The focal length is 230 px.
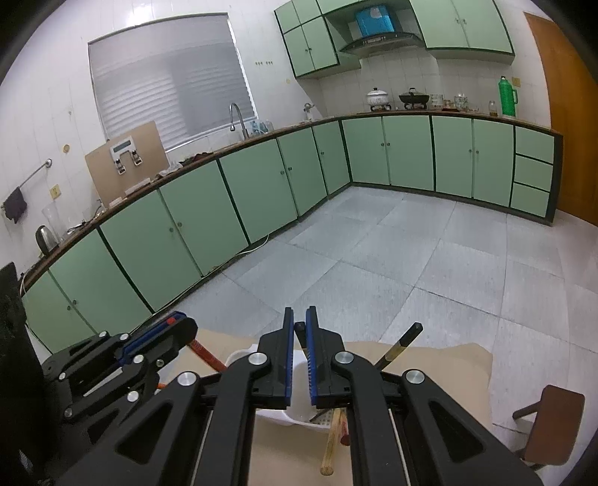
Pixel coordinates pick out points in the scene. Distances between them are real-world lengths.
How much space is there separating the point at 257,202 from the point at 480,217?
68.20 inches

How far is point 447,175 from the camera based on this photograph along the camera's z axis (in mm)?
1573

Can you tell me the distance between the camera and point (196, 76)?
141.2 centimetres

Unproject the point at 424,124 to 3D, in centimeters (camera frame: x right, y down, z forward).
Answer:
(103.0, -107.1, 145.6)

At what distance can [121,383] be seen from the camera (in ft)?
0.25

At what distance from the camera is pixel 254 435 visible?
25.3 centimetres

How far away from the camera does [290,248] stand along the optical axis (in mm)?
1631

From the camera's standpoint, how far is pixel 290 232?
1826 millimetres

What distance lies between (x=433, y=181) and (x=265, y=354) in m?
2.14

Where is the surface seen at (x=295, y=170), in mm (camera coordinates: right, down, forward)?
(-31, -682, 1771)

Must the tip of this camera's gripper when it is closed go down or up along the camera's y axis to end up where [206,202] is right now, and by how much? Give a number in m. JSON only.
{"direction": "up", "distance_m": 0.375}

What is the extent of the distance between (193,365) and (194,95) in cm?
205.8

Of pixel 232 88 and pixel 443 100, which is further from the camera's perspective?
pixel 232 88

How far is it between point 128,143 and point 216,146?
0.86 m

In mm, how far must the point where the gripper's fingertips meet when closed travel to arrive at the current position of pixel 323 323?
941

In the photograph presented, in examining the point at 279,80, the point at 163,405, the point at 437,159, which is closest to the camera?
the point at 163,405

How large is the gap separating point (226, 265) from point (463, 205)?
1.99 m

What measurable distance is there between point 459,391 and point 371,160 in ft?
7.22

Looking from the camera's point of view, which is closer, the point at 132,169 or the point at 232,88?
the point at 132,169

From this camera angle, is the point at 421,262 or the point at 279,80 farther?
the point at 279,80

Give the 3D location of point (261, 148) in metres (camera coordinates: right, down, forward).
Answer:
(-0.266, -0.758, 1.512)

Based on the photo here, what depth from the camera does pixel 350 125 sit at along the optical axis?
6.479 ft

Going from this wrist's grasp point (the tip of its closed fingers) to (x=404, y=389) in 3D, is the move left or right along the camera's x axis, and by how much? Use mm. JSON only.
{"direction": "right", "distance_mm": 34}

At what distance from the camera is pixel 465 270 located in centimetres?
101.4

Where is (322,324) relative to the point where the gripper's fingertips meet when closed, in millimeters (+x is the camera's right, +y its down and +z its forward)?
(107, 283, 893)

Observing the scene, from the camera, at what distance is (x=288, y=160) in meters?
1.70

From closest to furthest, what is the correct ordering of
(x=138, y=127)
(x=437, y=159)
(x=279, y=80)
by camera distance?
(x=138, y=127), (x=437, y=159), (x=279, y=80)
